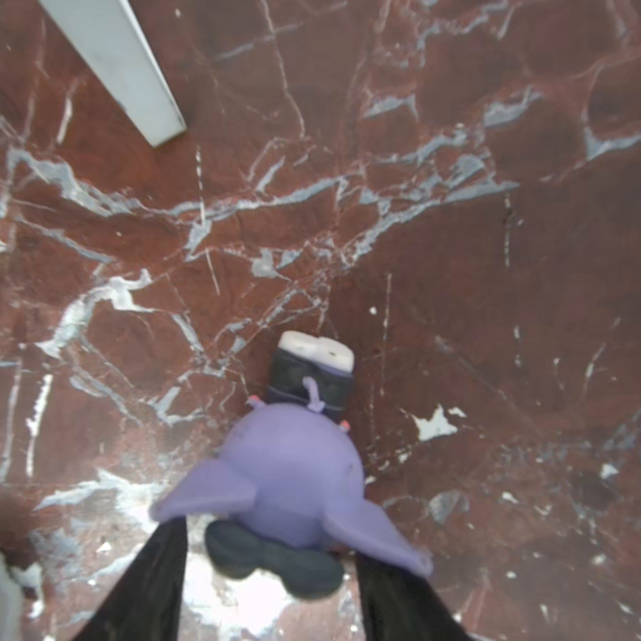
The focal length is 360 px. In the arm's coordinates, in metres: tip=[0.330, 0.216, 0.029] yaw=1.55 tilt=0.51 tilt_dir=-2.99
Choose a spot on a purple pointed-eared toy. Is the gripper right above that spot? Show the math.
Purple pointed-eared toy: at (295, 471)
Spot straight below the gripper: (262, 529)
Gap right in the picture ~ 0.009 m
Gap up in the picture ~ 0.020 m
Picture right, in the arm's axes = (cos(yaw), sin(yaw)) = (cos(1.55), sin(1.55)) = (0.021, 1.000)
Picture up, in the arm's axes = (-sin(yaw), cos(yaw)) = (-1.000, 0.021)
Move = gap right * picture right + gap up * picture up = 0.009 * (0.021, 1.000) + 0.020 * (-1.000, 0.021) = (-0.020, 0.009) m
Goal = tip + move = (0.330, 0.216) + (-0.020, 0.009) = (0.310, 0.225) m
Length of the move = sqrt((-0.020)**2 + 0.009**2) = 0.022 m
Lined up (within 0.02 m)? 0.022 >= 0.02, so no
